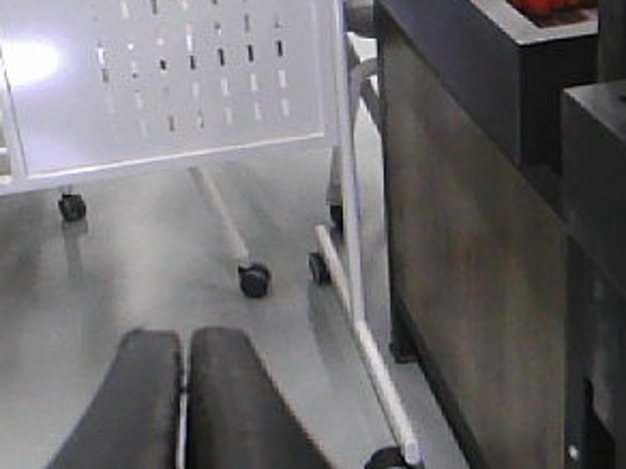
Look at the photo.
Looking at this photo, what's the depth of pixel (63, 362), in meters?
~1.772 meters
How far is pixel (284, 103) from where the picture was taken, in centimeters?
~146.4 centimeters
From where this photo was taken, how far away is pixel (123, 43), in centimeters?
~138.0 centimeters
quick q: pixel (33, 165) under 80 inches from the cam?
Yes
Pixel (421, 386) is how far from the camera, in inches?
~64.6 inches
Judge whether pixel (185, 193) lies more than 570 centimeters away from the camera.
No
